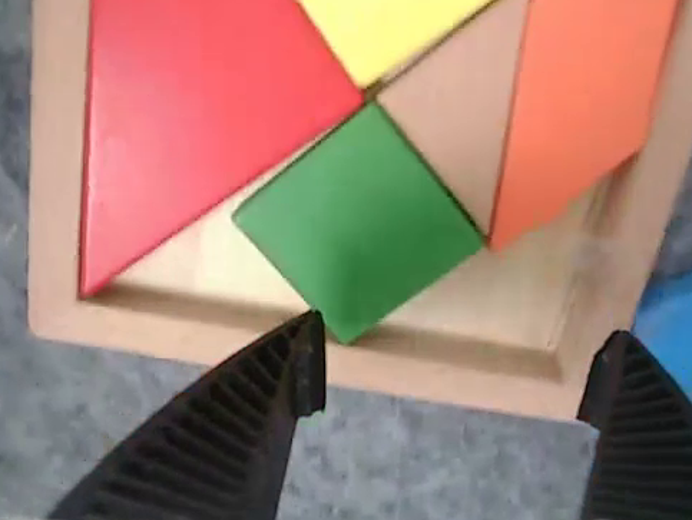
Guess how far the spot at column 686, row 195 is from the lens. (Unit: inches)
It's roughly 5.4 inches from the lens.
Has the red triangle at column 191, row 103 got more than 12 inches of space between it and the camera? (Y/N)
N
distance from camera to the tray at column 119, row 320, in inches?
Its depth is about 5.6 inches.
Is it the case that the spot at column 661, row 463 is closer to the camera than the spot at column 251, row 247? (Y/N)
Y
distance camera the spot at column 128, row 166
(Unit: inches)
The camera is 5.1 inches from the spot at column 128, row 166.
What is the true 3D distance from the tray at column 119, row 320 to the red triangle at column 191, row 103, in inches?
roughly 1.9 inches
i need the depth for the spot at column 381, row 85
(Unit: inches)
Roughly 5.0 inches from the viewpoint.
